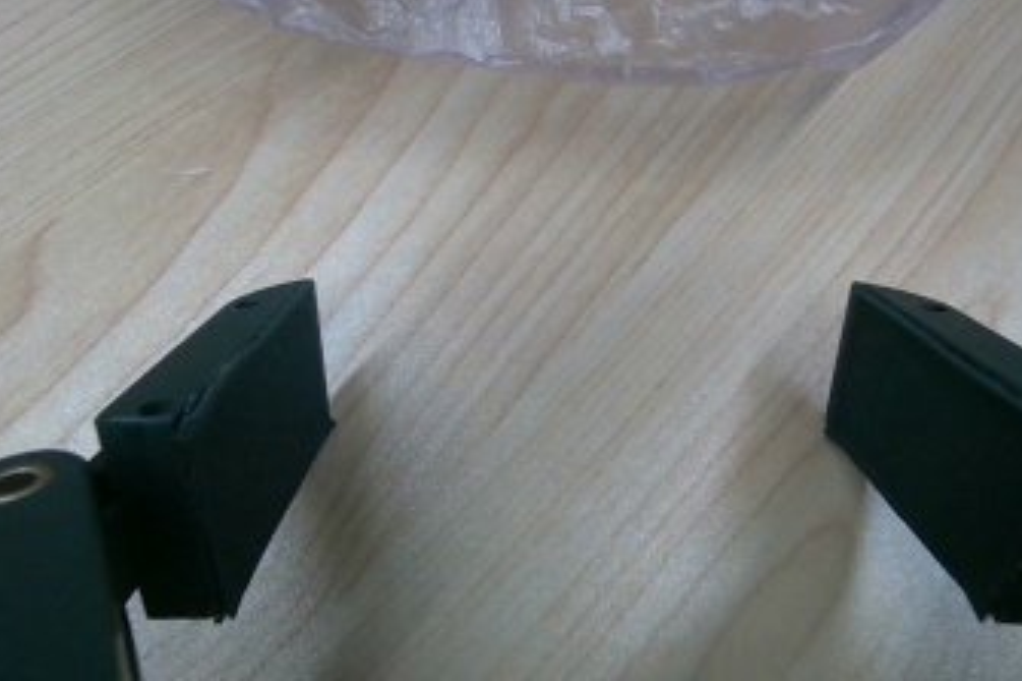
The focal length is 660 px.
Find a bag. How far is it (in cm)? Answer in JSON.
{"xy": [581, 7], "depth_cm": 14.4}
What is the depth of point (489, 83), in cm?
13.5
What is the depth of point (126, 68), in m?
0.137
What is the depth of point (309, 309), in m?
0.089
